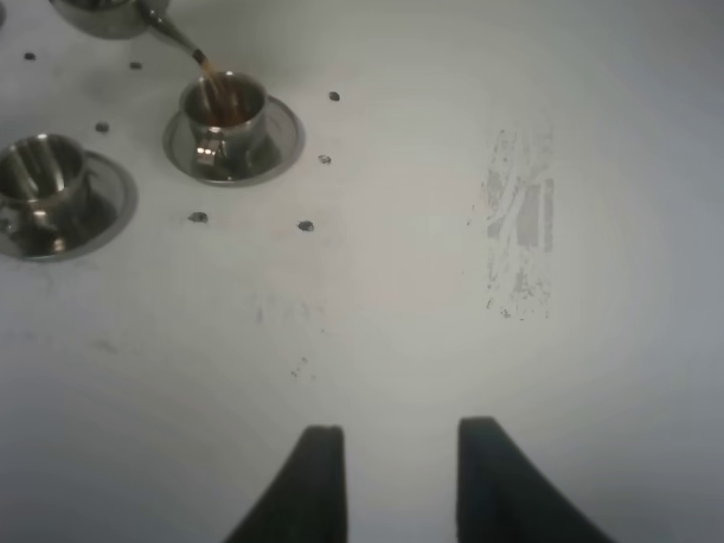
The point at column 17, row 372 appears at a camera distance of 15.5 inches.
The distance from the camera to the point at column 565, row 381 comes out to 15.4 inches.
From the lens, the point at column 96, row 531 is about 13.4 inches away.
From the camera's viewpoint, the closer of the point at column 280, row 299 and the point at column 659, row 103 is the point at column 280, row 299.
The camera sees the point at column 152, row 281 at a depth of 17.0 inches.
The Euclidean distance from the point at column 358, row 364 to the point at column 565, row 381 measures 4.5 inches.
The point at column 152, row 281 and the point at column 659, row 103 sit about 15.0 inches from each other.
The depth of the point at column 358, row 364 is 15.6 inches.
